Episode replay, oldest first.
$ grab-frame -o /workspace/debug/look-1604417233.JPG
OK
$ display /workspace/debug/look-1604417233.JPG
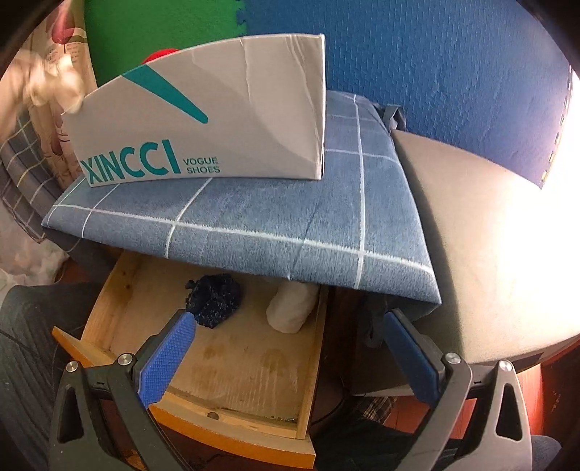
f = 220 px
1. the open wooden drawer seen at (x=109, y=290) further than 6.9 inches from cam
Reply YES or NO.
YES
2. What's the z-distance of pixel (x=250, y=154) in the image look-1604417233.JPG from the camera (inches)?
6.0 inches
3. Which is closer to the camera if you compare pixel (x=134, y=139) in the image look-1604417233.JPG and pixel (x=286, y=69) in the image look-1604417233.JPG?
pixel (x=286, y=69) in the image look-1604417233.JPG
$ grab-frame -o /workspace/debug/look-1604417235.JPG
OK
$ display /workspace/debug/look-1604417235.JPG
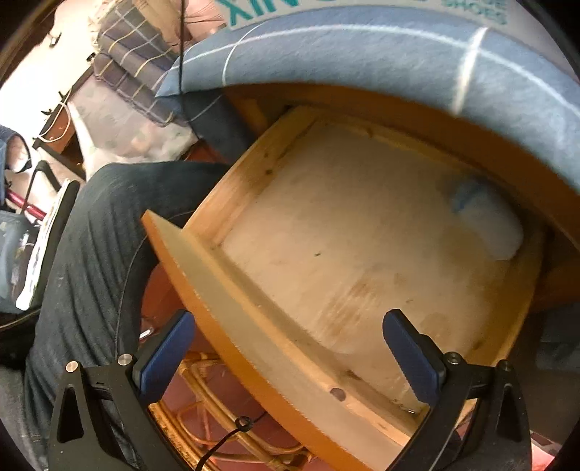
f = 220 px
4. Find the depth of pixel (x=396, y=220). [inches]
8.4 inches
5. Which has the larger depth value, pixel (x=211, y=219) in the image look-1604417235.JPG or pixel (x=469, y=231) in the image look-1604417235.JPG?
pixel (x=211, y=219) in the image look-1604417235.JPG
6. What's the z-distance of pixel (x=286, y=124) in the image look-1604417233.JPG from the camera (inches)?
5.3 inches
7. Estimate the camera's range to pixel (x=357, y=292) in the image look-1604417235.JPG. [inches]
8.3 inches
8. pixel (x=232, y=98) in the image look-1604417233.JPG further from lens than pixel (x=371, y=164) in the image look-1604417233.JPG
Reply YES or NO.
NO
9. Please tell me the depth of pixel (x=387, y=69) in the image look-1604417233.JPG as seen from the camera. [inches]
13.6 inches
